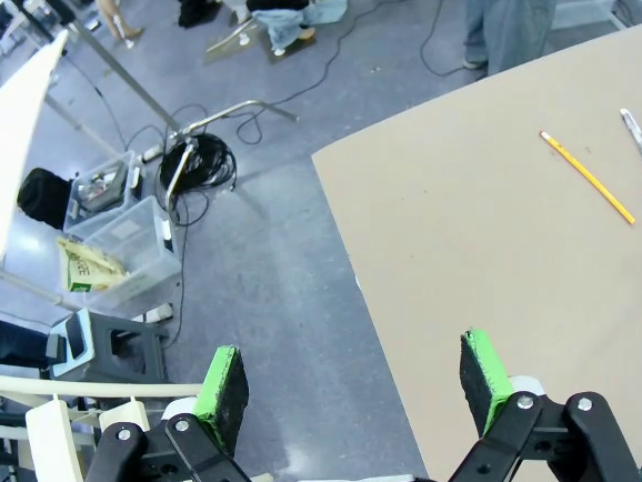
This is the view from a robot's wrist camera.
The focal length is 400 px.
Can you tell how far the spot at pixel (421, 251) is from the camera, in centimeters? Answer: 50.2 centimeters or so.
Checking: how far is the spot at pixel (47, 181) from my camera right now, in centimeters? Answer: 194.7 centimeters or so.
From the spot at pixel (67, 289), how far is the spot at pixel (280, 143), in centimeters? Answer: Around 120.1 centimeters, point to point.
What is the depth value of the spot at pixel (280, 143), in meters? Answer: 1.851 meters from the camera.
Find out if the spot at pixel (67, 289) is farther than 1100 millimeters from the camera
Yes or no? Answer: yes
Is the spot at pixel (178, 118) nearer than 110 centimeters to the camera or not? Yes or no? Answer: no
